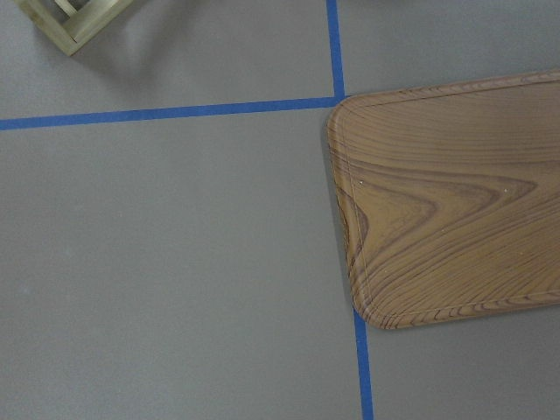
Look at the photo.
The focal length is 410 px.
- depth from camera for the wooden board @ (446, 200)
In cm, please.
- ~37.3 cm
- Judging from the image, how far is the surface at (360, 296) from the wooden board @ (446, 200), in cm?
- ~11.8 cm
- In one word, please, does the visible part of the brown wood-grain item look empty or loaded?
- Empty
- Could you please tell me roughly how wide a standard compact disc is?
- A standard compact disc is about 12 centimetres across.
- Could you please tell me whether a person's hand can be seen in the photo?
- No, there isn't one.
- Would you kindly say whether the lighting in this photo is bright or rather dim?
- Rather dim.
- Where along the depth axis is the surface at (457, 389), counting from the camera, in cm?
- ~37.1 cm
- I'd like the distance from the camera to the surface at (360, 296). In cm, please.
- ~36.7 cm
